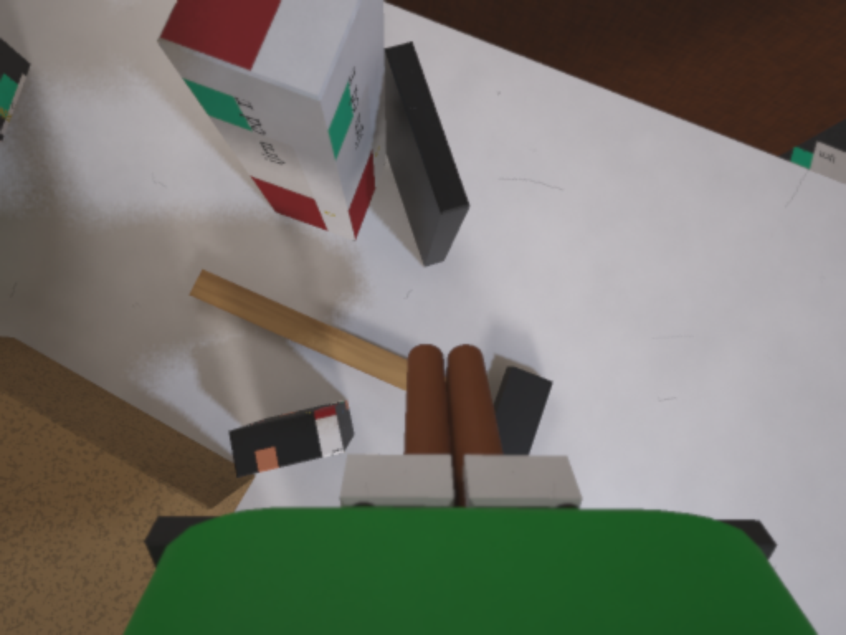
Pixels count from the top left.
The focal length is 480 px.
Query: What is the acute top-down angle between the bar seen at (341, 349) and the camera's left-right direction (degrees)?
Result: 24°.
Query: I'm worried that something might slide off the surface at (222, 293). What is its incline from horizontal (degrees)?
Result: 0°.
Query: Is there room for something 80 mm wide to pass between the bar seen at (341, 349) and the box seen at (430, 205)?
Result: Nope.
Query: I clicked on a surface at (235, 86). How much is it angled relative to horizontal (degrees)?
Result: 90°.
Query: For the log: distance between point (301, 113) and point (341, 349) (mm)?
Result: 124 mm.
